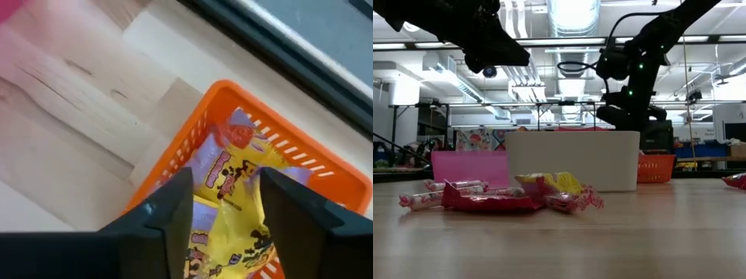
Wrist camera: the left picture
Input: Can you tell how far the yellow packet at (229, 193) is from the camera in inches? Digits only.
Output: 5.8
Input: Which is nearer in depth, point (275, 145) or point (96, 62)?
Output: point (275, 145)
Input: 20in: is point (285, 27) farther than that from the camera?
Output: No
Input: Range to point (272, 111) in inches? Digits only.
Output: 5.5
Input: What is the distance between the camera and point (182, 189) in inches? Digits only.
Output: 3.3
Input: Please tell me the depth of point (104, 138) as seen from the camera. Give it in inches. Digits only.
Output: 7.4
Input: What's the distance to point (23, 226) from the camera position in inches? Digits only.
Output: 7.0
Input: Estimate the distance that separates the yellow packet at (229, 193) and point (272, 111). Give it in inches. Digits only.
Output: 2.1
